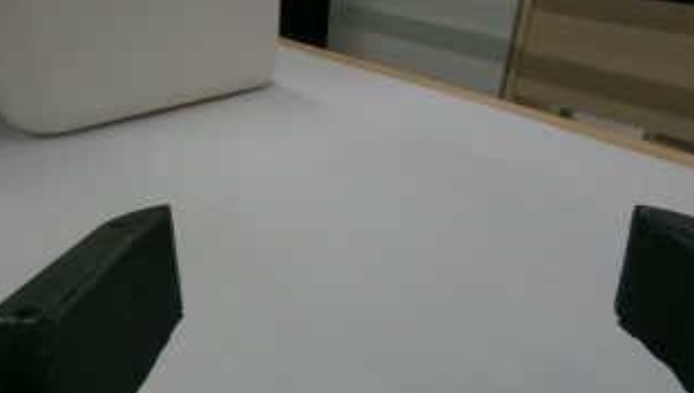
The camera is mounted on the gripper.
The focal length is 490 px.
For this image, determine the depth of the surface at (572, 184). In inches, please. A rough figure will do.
13 in
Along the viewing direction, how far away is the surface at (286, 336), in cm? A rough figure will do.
20 cm
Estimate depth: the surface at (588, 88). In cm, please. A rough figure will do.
139 cm
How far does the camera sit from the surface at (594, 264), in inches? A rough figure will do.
10 in
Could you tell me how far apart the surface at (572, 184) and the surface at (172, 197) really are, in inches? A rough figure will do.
11 in
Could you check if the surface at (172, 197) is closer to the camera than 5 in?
No
